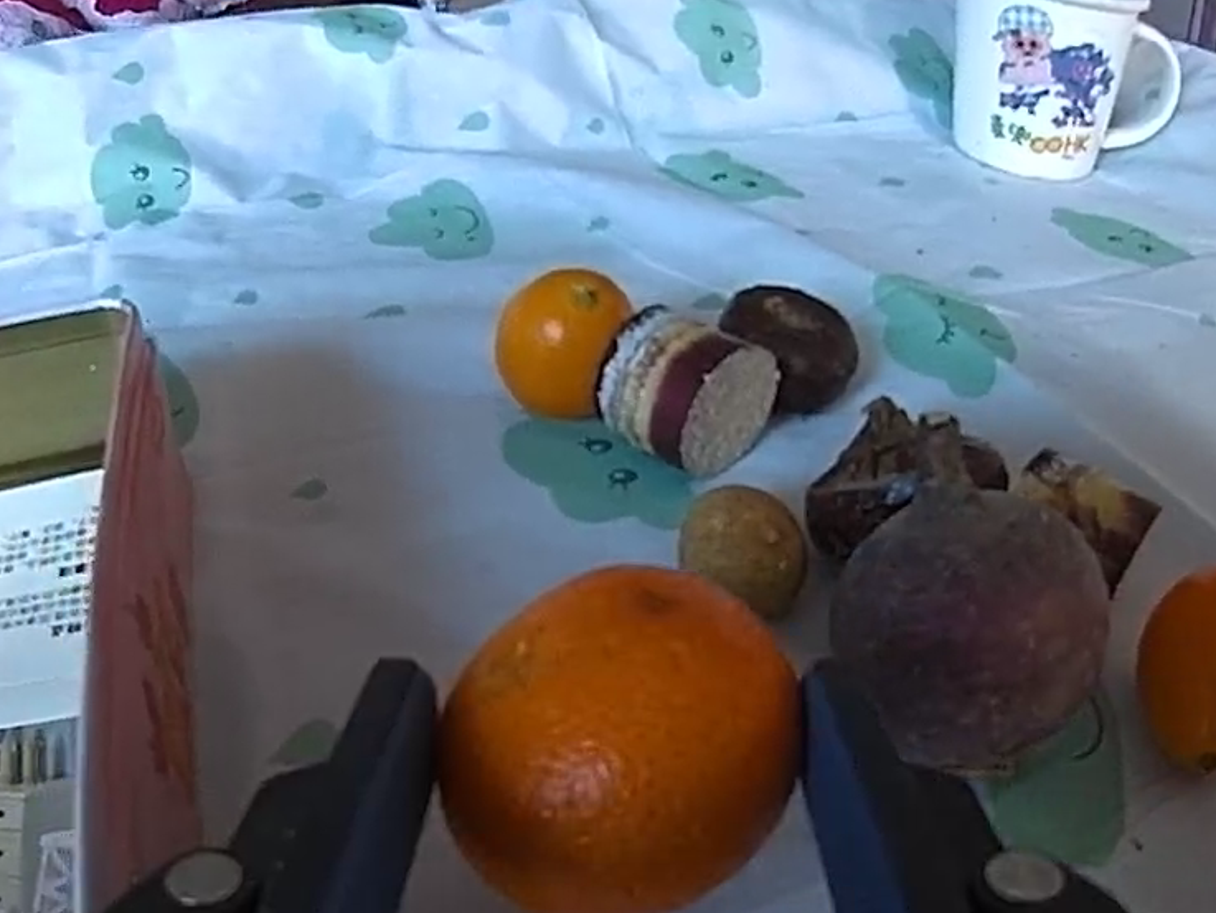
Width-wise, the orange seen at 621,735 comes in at 4 centimetres.
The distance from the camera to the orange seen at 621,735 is 10 centimetres.
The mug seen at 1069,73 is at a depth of 41 centimetres.
